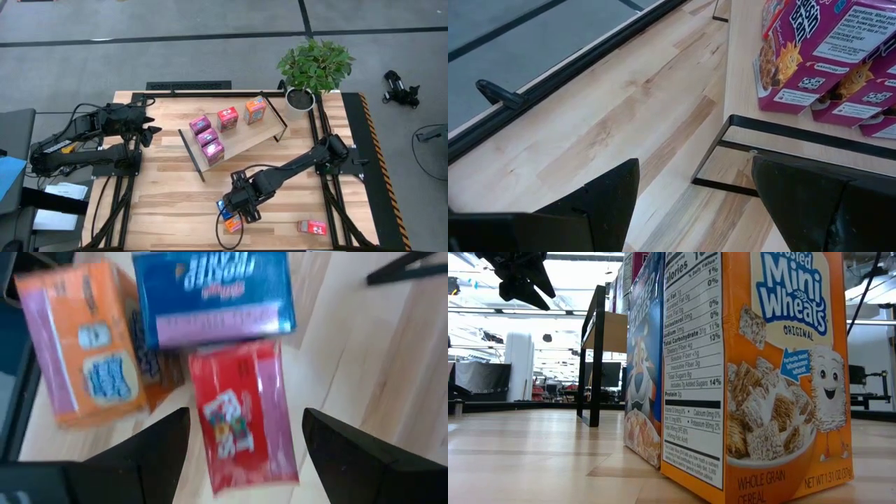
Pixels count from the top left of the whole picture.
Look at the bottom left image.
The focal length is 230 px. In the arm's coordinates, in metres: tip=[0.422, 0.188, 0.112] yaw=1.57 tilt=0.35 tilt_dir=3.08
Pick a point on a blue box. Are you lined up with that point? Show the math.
Blue box: pixel (213, 295)
Spot straight below the gripper: (247, 417)
Error right in the picture ~ -0.017 m
Error up in the picture ~ 0.054 m
Picture right, in the arm's axes = (cos(yaw), sin(yaw)) = (cos(1.57), sin(1.57)) = (0.001, 1.000)
Picture up, in the arm's axes = (-sin(yaw), cos(yaw)) = (-1.000, 0.001)
Move = error right * picture right + error up * picture up = -0.017 * (0.001, 1.000) + 0.054 * (-1.000, 0.001) = (-0.054, -0.017) m
New position = tip + move = (0.422, 0.188) + (-0.054, -0.017) = (0.368, 0.171) m
Distance to move = sqrt((-0.054)**2 + (-0.017)**2) = 0.057 m
Lined up (within 0.02 m)? 0.057 >= 0.02, so no
